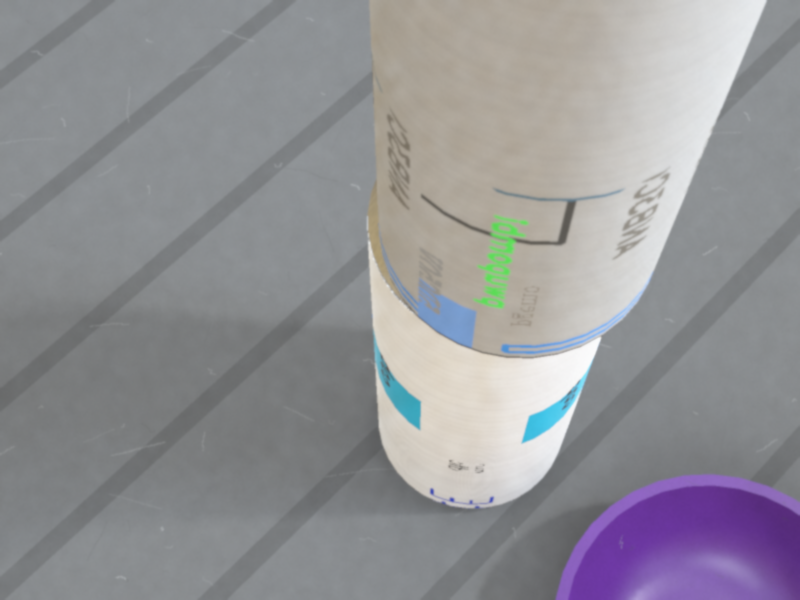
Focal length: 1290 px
- I need to know if the spot at pixel (49, 80) is closer than 200 mm to the camera.
- nope
- what is distance between the spot at pixel (567, 577) and the spot at pixel (49, 80)
- 232 mm
- I need to know which of the spot at pixel (415, 347) and the spot at pixel (714, 512) is farther from the camera.
- the spot at pixel (714, 512)
- Give the depth of the spot at pixel (521, 320) relative to the camera.
- 220 mm
